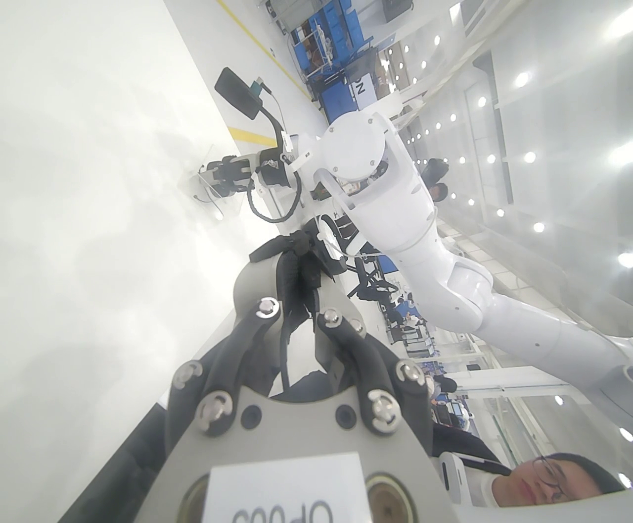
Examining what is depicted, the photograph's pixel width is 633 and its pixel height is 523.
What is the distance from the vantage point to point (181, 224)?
327 millimetres

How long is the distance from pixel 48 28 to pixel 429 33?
743.4cm

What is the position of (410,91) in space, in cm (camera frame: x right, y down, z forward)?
(269.7, -425.3, 559.9)

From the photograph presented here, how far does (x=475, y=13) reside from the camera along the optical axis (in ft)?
13.601

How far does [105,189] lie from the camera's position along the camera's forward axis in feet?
0.817

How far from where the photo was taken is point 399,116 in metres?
6.071

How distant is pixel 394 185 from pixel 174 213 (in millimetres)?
307

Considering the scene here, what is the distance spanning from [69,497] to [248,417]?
0.234 m

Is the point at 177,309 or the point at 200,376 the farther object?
the point at 177,309

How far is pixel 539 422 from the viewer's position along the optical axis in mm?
4495

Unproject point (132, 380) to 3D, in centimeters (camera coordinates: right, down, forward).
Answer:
(-17.2, 12.0, 22.1)

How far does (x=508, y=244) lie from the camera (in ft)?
16.889

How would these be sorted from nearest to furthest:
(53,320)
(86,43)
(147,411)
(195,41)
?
(53,320) → (147,411) → (86,43) → (195,41)

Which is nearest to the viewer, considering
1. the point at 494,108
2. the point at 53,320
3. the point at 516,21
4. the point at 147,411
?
the point at 53,320

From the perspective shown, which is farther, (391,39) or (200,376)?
(391,39)

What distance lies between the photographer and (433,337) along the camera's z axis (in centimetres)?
529.3

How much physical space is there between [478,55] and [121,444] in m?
7.493

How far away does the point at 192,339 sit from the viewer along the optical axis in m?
0.290

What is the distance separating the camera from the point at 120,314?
0.228 metres

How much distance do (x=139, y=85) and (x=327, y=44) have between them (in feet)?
18.568

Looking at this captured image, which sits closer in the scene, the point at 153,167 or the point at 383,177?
the point at 383,177

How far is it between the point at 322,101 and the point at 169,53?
553.3 cm

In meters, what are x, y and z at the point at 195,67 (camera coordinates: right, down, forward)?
(-0.234, -0.412, 0.474)
